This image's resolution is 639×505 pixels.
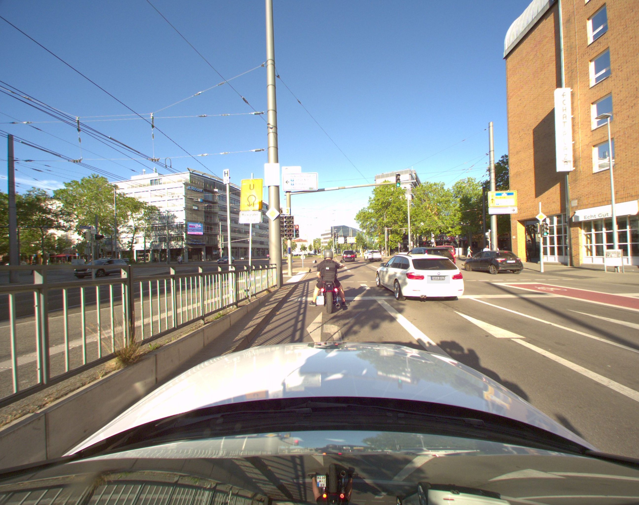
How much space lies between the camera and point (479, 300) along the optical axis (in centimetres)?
711

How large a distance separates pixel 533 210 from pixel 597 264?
631 cm

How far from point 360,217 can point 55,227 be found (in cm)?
6130

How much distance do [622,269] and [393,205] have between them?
49.0 metres

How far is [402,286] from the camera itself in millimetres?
6925

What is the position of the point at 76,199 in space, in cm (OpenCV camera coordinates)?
(-5527, -1140, 5333)

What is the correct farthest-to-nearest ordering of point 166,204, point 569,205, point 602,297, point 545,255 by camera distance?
point 166,204 > point 545,255 > point 569,205 > point 602,297

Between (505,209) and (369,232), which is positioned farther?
(369,232)

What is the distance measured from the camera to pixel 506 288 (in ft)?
31.0

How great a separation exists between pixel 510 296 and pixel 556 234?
16.4 metres

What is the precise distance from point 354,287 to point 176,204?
234 feet

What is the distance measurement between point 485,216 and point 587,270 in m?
22.7

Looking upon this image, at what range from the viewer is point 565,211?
17.6m

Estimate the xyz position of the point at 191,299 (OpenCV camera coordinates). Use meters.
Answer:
(-1.98, 0.71, 3.57)

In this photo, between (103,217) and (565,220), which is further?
(103,217)

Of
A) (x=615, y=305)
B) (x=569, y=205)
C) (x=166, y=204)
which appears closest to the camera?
(x=615, y=305)

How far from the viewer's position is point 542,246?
19.8m

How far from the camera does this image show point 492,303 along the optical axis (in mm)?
6785

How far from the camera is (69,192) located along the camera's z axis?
4972 cm

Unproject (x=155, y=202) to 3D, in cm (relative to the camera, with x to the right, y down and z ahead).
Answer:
(-4815, -1388, 6855)

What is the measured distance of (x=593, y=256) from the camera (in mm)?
15902

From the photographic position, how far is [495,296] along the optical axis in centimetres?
791

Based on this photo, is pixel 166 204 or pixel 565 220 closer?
pixel 565 220
